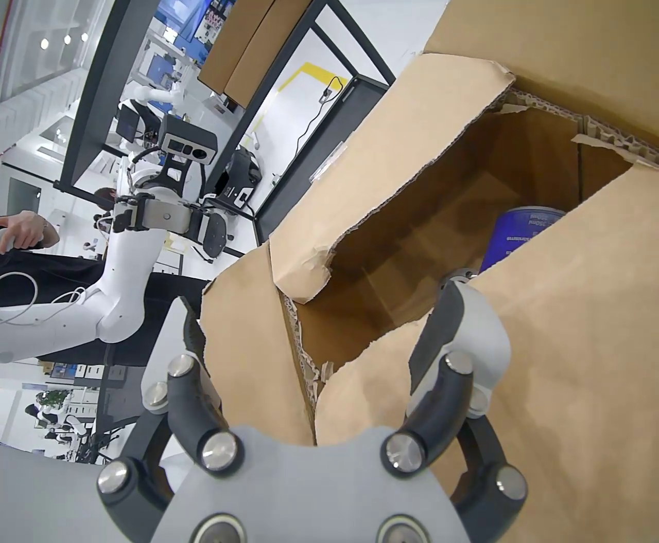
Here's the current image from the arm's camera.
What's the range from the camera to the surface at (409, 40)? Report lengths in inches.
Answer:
Approximately 47.0 in.
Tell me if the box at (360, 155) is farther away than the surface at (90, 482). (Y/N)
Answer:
N
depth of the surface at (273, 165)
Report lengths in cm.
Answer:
Maybe 179.7 cm.
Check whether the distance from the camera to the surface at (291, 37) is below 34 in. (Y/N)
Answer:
Y
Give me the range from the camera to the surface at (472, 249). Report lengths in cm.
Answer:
Looks like 28.5 cm.
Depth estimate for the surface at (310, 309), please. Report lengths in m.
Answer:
0.260 m from the camera.
